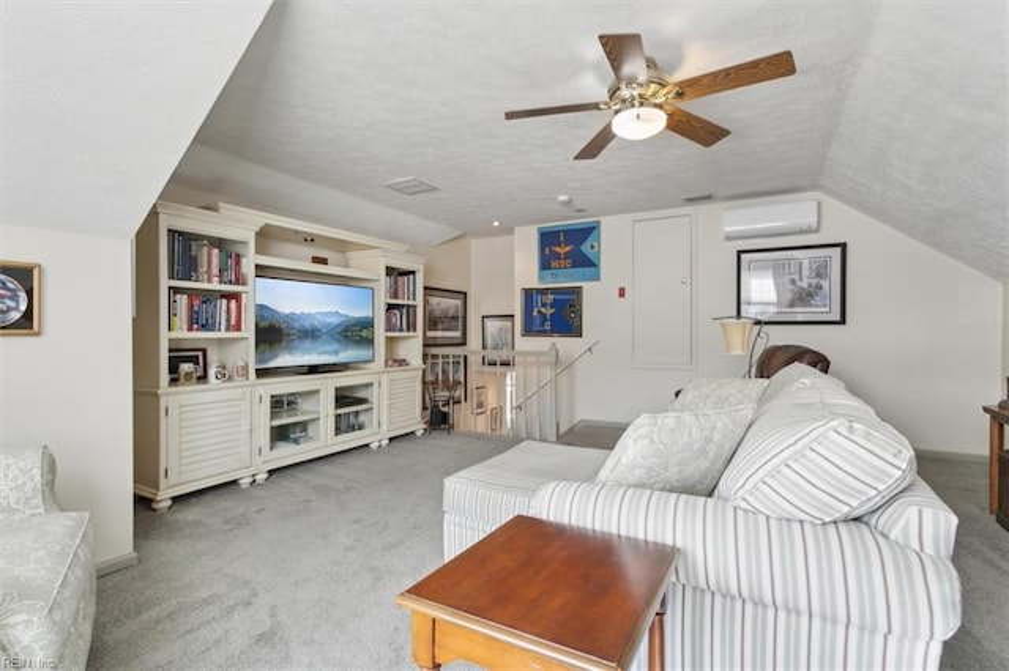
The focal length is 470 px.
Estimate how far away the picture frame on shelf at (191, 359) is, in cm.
332.2
